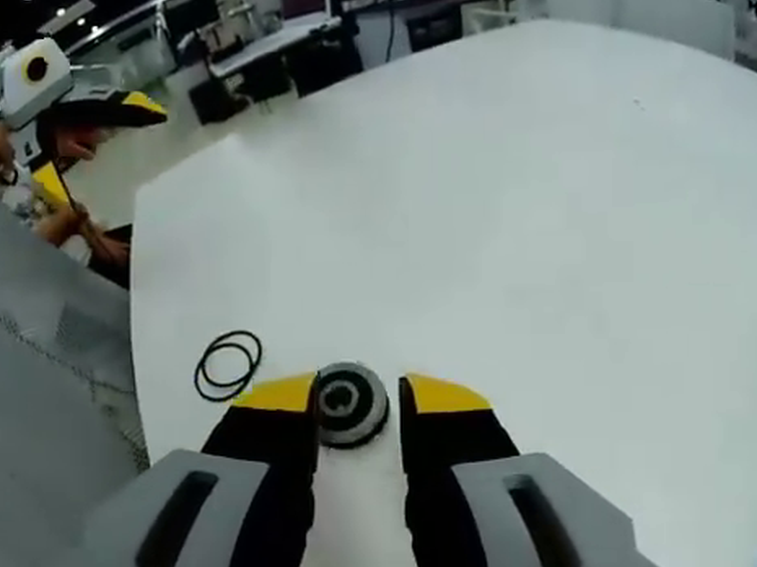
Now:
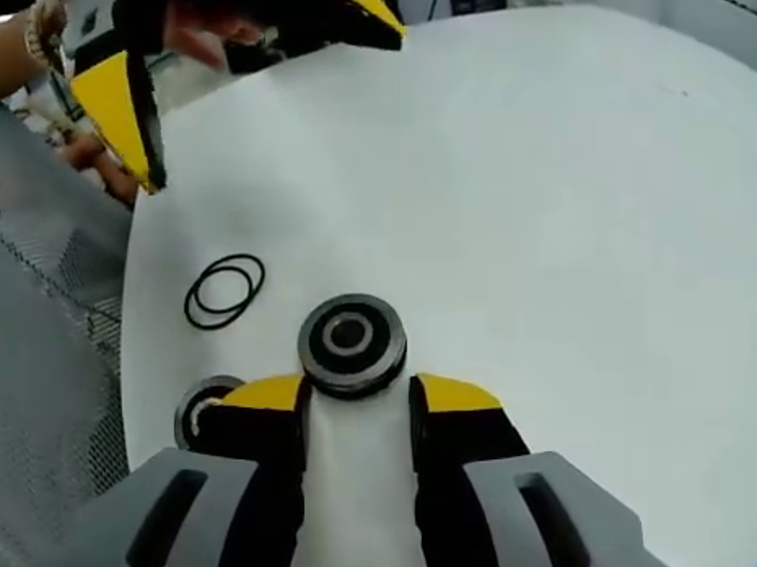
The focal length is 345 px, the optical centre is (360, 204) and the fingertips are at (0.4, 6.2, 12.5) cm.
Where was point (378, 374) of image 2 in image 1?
[367, 428]
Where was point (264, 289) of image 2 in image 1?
[262, 361]
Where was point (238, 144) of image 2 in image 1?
[218, 213]
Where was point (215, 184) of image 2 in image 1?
[201, 252]
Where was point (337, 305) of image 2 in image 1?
[328, 374]
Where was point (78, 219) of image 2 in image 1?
[78, 301]
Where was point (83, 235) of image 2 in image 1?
[84, 315]
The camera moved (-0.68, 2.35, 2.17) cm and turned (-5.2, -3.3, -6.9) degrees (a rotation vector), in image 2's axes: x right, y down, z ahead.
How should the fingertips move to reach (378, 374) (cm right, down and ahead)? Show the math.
Match in image 1: (367, 428)
Lens distortion: too large to triangulate
Depth ≈ 11.1 cm
Right of the camera ≈ 0.6 cm
Down from the camera ≈ 6.0 cm
Offset = (right, down, depth) − fingertips = (0.6, 6.0, 11.1) − (0.4, 6.2, 12.5) = (0.2, -0.2, -1.4) cm
Would the fingertips close on that exact spot? yes
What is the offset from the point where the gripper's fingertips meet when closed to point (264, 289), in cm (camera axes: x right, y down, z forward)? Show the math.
Match in image 1: (262, 361)
Lens distortion: too large to triangulate
Depth ≈ 17.4 cm
Right of the camera ≈ -5.1 cm
Down from the camera ≈ 4.5 cm
Offset = (right, down, depth) − fingertips = (-5.1, 4.5, 17.4) − (0.4, 6.2, 12.5) = (-5.5, -1.7, 4.9) cm
Would the fingertips close on that exact spot? no
